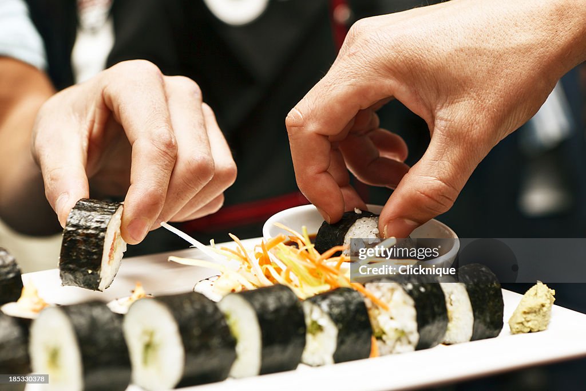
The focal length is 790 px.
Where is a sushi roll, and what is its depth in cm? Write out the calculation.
Pixel: (265, 329)
Edge pixels: (261, 288), (269, 372)
Apparent size = √((269 - 261)² + (372 - 288)²) = 84 px
Real size ≈ 3.3 cm
Distance = focal length · real size / apparent size = 790 · 3.3 / 84 = 31.0 cm
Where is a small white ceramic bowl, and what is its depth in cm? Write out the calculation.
Pixel: (317, 220)
Edge pixels: (269, 218), (459, 241)
Apparent size = √((459 - 269)² + (241 - 218)²) = 191 px
Real size ≈ 10.1 cm
Distance = focal length · real size / apparent size = 790 · 10.1 / 191 = 41.8 cm
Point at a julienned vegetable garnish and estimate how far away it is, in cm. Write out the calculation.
Pixel: (277, 265)
Edge pixels: (171, 256), (386, 305)
Apparent size = √((386 - 171)² + (305 - 256)²) = 221 px
Real size ≈ 10.2 cm
Distance = focal length · real size / apparent size = 790 · 10.2 / 221 = 36.5 cm
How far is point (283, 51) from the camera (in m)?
0.566
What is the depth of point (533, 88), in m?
0.357
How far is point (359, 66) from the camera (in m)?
0.371
